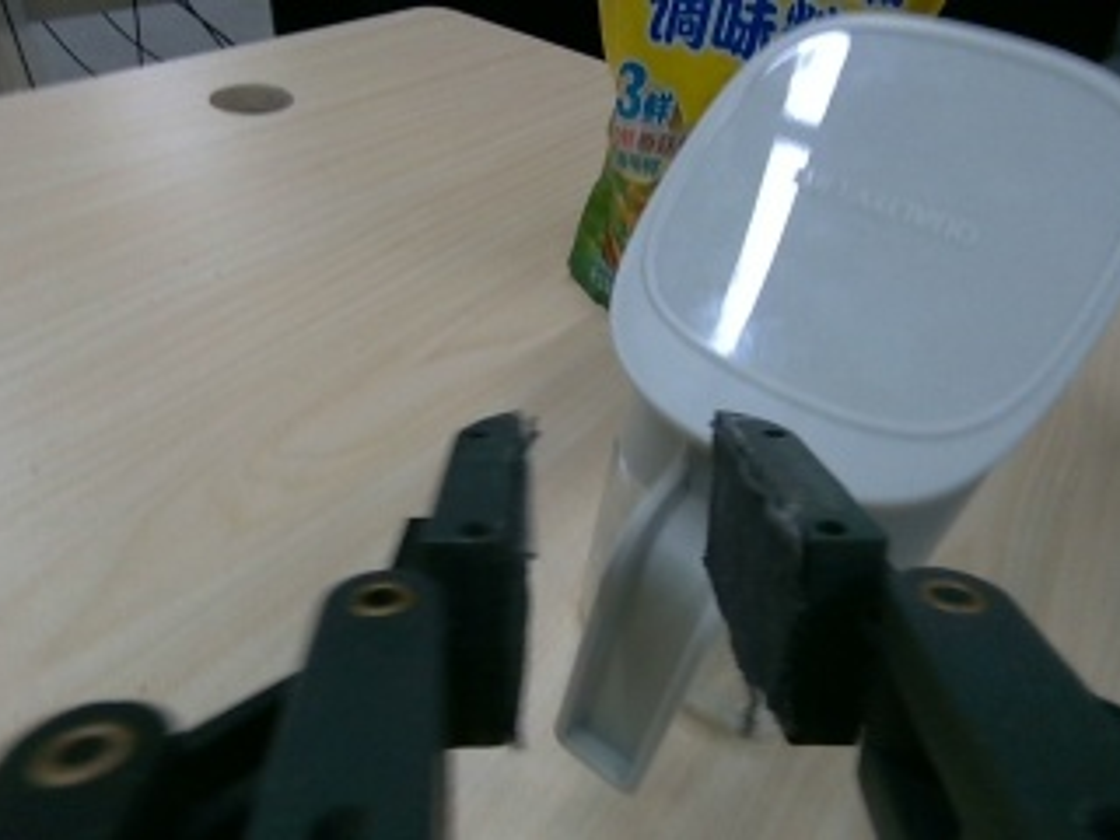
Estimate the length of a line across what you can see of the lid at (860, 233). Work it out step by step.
True size ≈ 7.9 cm
Opposite edges: (690, 143), (1086, 352)
Apparent size = √((1086 - 690)² + (352 - 143)²) = 448 px
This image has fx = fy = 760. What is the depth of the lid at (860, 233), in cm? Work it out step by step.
Distance = focal length × true size / apparent size = 760 × 7.9 / 448 = 13.4 cm
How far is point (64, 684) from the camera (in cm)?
19.1
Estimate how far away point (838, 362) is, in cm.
12.9
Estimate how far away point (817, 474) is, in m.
0.085
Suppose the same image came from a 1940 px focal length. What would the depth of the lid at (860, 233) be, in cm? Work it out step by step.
Distance = focal length × true size / apparent size = 1940 × 7.9 / 448 = 34.2 cm
